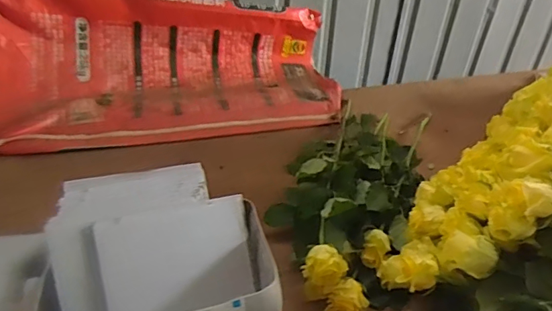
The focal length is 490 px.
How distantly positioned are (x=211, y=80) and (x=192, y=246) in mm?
643

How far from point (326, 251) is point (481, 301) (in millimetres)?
189

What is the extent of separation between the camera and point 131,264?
51.6 cm

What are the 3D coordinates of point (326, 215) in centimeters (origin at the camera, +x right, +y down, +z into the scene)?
(6.7, 8.0, 64.5)

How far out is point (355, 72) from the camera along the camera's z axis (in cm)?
129.2

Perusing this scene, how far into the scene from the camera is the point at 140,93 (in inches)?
40.17

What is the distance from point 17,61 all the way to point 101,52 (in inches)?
6.08

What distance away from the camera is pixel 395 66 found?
1.30 metres

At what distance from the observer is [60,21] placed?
98.5cm

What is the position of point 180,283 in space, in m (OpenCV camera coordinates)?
(-0.101, 0.136, 0.521)

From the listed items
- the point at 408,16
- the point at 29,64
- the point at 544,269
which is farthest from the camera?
the point at 408,16

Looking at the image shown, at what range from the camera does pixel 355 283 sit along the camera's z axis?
61.0 cm

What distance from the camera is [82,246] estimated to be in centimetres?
53.4

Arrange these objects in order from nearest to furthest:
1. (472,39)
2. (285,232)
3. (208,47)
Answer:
(285,232) < (208,47) < (472,39)

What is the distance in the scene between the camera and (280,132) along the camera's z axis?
927 mm

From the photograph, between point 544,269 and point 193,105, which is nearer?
point 544,269

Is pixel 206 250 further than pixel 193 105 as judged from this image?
No

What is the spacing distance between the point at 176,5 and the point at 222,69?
0.17 meters

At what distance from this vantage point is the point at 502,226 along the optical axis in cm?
51.8

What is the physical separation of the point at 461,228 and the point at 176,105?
2.000 feet

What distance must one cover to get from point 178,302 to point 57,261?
0.444 ft

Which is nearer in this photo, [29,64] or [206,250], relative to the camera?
[206,250]

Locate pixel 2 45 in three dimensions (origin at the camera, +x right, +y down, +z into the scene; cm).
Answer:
(-49.7, -19.9, 94.0)
